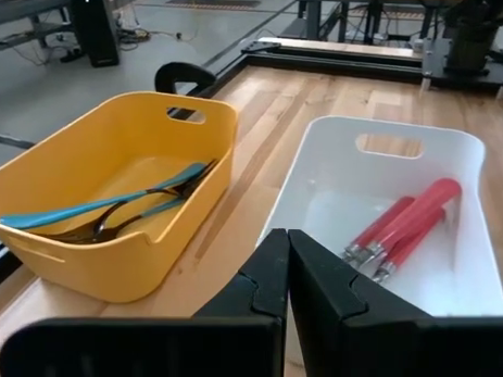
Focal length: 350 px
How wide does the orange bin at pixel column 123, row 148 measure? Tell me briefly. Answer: I'd put it at 20.8 centimetres.
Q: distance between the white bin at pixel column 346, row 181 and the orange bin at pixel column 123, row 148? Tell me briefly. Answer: My estimate is 23.7 centimetres.
